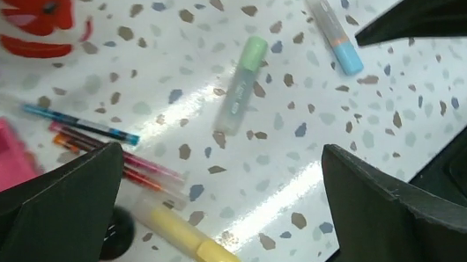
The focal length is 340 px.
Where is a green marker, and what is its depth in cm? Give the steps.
Location: (230, 117)
Opposite edges: (224, 132), (260, 38)
Size in the image = sqrt((260 - 224)**2 + (132 - 38)**2) = 101 px
Physical size ~ 11.9 cm
Depth = focal length * physical size / size in the image = 340 * 11.9 / 101 = 40.1 cm
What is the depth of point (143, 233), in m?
0.33
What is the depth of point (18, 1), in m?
0.20
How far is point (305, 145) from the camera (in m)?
0.39
